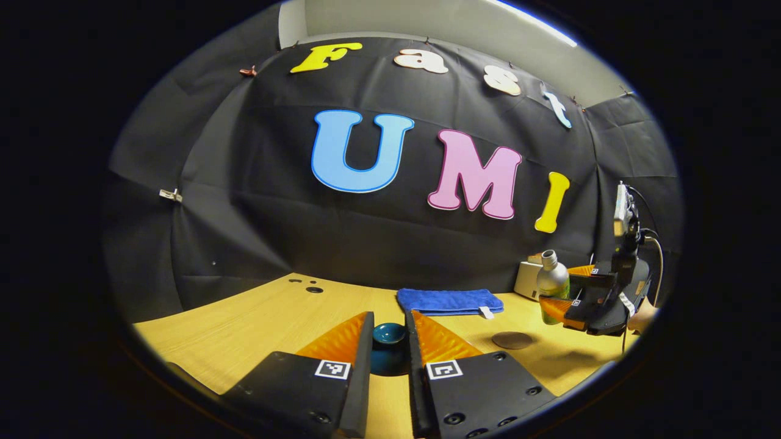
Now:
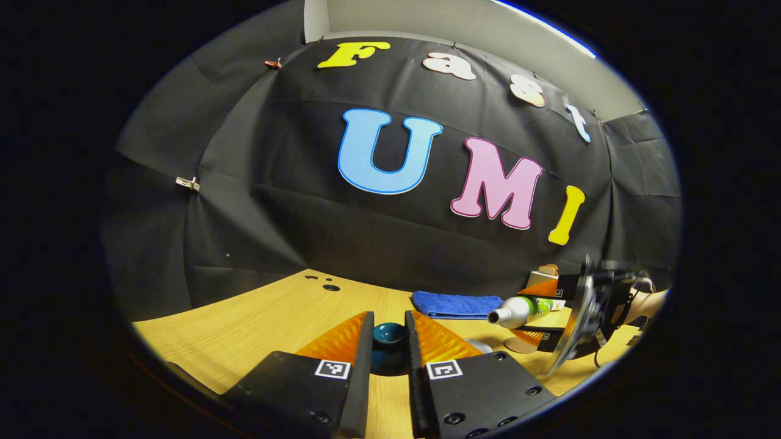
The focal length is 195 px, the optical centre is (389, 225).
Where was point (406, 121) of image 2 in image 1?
[377, 118]
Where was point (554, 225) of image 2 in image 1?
[540, 213]
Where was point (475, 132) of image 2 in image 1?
[448, 124]
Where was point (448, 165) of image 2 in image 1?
[422, 159]
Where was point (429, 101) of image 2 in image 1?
[401, 97]
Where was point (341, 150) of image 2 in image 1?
[314, 152]
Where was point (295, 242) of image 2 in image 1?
[278, 247]
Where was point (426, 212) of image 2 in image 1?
[403, 208]
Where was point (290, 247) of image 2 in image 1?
[273, 252]
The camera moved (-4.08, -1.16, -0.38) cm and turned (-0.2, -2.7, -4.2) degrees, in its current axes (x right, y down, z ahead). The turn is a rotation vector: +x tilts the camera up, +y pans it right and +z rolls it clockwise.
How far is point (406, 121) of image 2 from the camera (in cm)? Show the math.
Same point in image 1: (377, 118)
Lens distortion: too large to triangulate
Estimated depth ≈ 57.4 cm
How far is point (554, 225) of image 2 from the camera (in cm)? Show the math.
Same point in image 1: (540, 213)
Lens distortion: too large to triangulate
Estimated depth ≈ 58.5 cm
